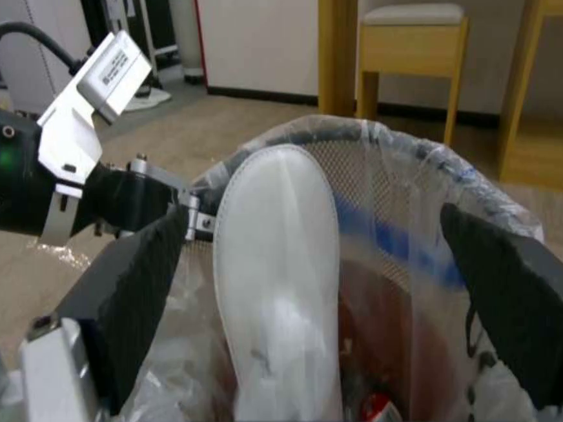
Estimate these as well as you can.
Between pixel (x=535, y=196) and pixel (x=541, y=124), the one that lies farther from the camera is pixel (x=541, y=124).
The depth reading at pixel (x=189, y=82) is 2631 millimeters.
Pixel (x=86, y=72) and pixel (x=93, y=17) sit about 2613 millimeters from each other.
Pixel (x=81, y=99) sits 190 millimeters from the camera.
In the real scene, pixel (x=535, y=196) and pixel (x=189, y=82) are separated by 2419 millimeters, point to point.
